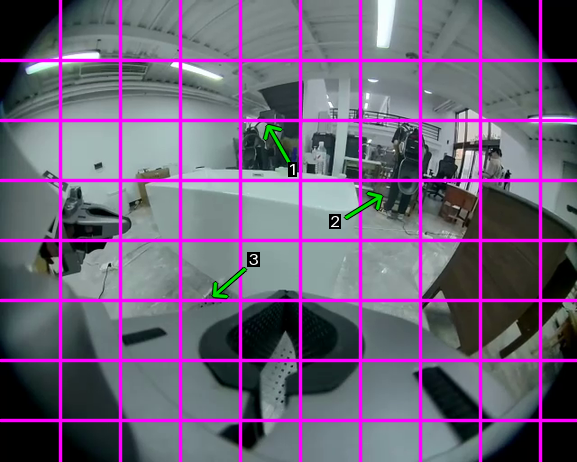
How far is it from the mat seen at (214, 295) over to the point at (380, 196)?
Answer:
Roughly 8.8 ft.
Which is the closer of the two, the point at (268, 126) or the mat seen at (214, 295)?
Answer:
Closer: the mat seen at (214, 295)
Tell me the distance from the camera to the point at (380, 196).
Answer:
I'd say 6.9 ft.
